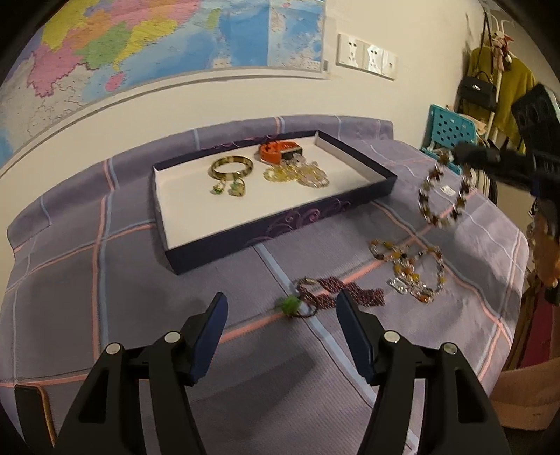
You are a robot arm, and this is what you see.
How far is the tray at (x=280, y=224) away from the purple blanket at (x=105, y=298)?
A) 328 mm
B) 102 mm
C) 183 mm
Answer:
C)
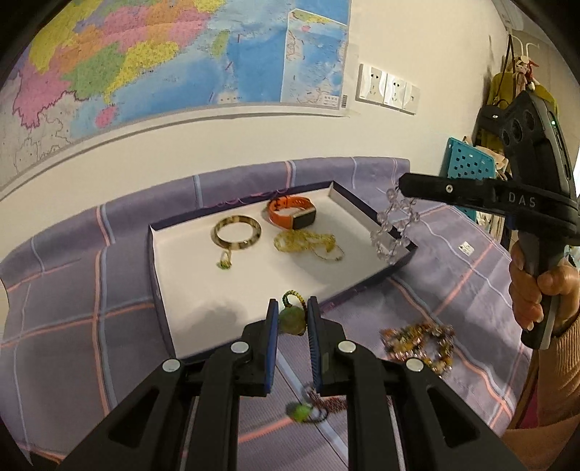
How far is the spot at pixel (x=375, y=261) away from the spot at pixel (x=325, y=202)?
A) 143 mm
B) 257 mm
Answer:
A)
